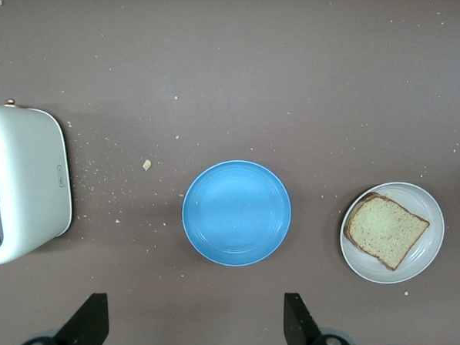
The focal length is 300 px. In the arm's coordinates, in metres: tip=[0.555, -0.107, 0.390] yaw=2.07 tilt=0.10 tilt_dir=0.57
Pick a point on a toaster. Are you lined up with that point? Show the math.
Toaster: pixel (18, 198)
Spot straight below the gripper: (208, 181)
Offset right in the image ≈ -0.254 m
Offset up in the image ≈ 0.009 m, after correcting for the viewing angle (in raw pixels, the point is below the landing spot)
Image right, in the arm's axes = (cos(yaw), sin(yaw)) = (cos(2.07), sin(2.07)) = (-0.479, 0.878)
Image up, in the arm's axes = (-sin(yaw), cos(yaw)) = (-0.878, -0.479)
Move = offset right · image right + offset up · image up = -0.254 · (-0.479, 0.878) + 0.009 · (-0.878, -0.479) = (0.114, -0.227) m
New position = tip + move = (0.555, -0.107) + (0.114, -0.227) = (0.669, -0.334) m
Length of the move = √(0.114² + (-0.227)²) = 0.254 m
Lined up (within 0.02 m)? 0.254 ≥ 0.02, so no
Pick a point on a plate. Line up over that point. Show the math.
Plate: pixel (236, 205)
Spot straight below the gripper: (208, 181)
Offset right in the image ≈ 0.051 m
Offset up in the image ≈ -0.047 m
Image right, in the arm's axes = (cos(yaw), sin(yaw)) = (cos(2.07), sin(2.07)) = (-0.479, 0.878)
Image up, in the arm's axes = (-sin(yaw), cos(yaw)) = (-0.878, -0.479)
Move = offset right · image right + offset up · image up = 0.051 · (-0.479, 0.878) + (-0.047) · (-0.878, -0.479) = (0.017, 0.067) m
New position = tip + move = (0.555, -0.107) + (0.017, 0.067) = (0.572, -0.040) m
Length of the move = √(0.017² + 0.067²) = 0.069 m
Lined up to begin with (within 0.02 m)? 0.069 ≥ 0.02, so no
